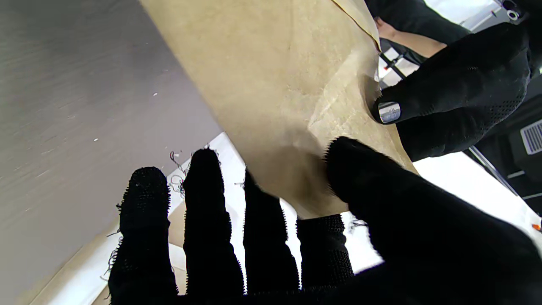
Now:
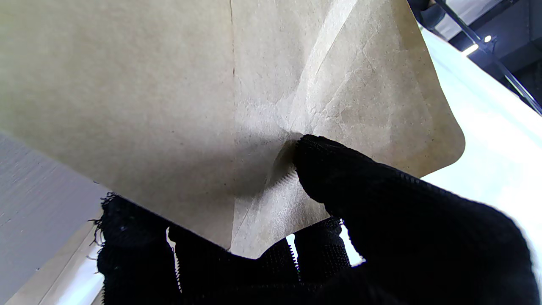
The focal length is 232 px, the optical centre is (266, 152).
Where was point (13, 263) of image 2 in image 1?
out of view
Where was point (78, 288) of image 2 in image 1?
out of view
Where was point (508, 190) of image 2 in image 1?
hidden
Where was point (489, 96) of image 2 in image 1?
[457, 166]
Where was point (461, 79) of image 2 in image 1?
hidden
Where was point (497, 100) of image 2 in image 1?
[464, 170]
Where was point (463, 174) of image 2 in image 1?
hidden
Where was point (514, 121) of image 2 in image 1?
[482, 191]
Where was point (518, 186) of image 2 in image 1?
hidden
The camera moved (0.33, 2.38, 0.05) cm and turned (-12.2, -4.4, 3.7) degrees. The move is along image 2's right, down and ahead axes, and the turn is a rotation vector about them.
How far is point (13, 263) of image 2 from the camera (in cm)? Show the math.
Same point in image 1: out of view, so can't triangulate
Depth by eye ~ 28.6 cm
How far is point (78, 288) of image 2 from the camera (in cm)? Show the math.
Same point in image 1: out of view, so can't triangulate
Depth by eye ~ 42.6 cm
